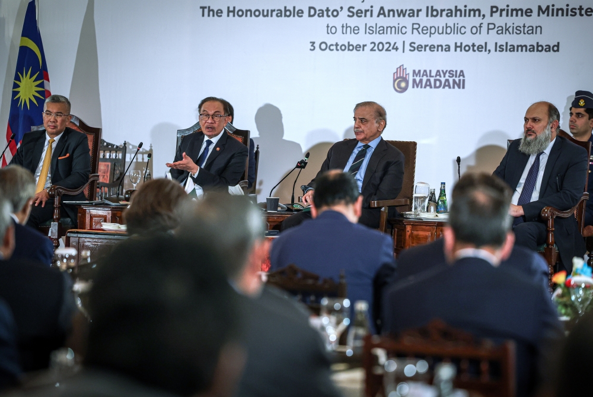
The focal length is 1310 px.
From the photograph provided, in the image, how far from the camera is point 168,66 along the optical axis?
1341 centimetres

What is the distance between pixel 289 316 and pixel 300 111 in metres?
10.3

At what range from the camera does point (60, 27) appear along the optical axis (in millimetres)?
13812

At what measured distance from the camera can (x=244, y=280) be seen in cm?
295

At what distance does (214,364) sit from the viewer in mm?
1490

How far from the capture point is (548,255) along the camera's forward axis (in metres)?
8.69

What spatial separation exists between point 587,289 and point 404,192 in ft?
23.7

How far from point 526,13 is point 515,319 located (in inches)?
368

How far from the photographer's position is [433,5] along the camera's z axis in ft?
40.4

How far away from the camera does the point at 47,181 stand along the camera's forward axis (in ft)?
36.2

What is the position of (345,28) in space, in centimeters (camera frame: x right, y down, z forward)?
(47, -164, 1259)

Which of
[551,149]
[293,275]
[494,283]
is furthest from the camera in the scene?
[551,149]

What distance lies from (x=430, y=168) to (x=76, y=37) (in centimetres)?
404

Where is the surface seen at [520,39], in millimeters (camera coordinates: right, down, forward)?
(2086, -1481, 12180)

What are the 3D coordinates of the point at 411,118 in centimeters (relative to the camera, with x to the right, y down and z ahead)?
(110, -77, 1255)

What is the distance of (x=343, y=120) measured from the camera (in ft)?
42.1

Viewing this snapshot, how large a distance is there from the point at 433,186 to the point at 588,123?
6.05ft

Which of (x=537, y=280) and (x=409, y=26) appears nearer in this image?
(x=537, y=280)

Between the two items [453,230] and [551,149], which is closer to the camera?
[453,230]

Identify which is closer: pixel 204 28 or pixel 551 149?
pixel 551 149

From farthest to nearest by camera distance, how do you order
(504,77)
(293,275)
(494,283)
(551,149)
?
(504,77) > (551,149) > (293,275) > (494,283)

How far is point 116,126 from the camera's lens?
1360 centimetres

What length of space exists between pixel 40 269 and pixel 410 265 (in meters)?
1.59
